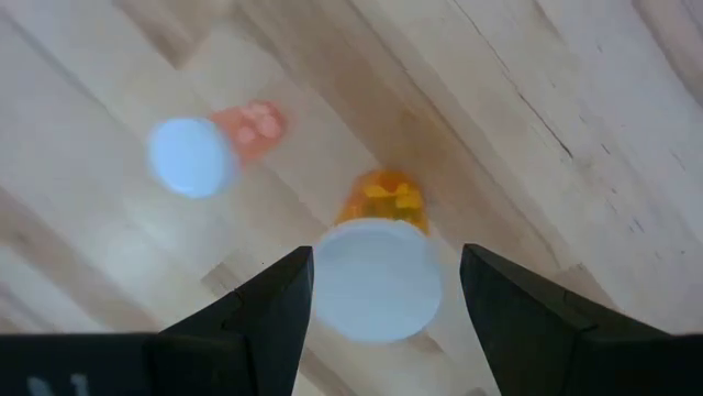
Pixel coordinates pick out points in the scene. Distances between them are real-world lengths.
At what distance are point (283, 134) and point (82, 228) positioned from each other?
0.473 ft

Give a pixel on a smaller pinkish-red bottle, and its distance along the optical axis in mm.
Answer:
[209, 149], 109 mm

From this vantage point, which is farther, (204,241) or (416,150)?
(204,241)

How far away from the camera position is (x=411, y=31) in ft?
0.467

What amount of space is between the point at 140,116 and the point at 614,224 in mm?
230

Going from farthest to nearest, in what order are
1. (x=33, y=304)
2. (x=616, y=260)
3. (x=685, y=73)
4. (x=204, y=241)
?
(x=33, y=304)
(x=204, y=241)
(x=616, y=260)
(x=685, y=73)

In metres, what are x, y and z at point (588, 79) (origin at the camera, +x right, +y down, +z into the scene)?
(0.093, -0.046, 0.139)

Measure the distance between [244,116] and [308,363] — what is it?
0.520ft

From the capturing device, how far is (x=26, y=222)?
21.6 cm

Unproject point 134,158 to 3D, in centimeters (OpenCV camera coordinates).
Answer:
(-11.5, -2.0, 18.6)

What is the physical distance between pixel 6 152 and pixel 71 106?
5.8 centimetres

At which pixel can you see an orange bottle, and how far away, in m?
(378, 264), 0.111 m

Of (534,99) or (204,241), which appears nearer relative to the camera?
(534,99)

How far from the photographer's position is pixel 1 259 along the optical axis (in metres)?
0.232

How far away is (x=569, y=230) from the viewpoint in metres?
0.164

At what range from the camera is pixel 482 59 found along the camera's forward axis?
0.142m

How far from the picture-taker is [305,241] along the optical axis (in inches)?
7.44

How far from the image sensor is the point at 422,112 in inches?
6.07

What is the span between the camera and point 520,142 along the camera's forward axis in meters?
0.152
